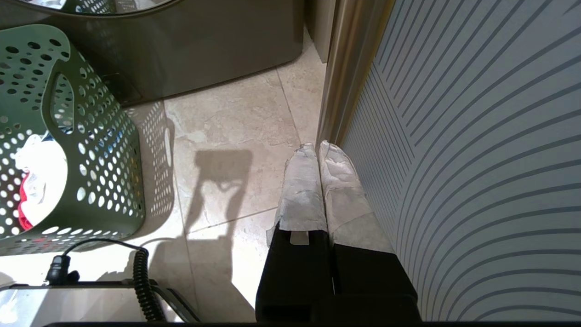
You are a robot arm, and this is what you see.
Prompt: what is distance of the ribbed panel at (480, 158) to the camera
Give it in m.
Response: Looks like 0.203 m.

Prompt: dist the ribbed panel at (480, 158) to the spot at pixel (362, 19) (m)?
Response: Around 0.167 m.

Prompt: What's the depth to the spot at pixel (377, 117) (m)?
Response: Roughly 0.359 m.

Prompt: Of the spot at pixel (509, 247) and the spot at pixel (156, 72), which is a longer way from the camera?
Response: The farther one is the spot at pixel (156, 72).

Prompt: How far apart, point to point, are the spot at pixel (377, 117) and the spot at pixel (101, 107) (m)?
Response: About 0.534 m, straight-line.

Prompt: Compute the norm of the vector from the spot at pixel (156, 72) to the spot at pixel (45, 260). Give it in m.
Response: It's about 0.497 m.

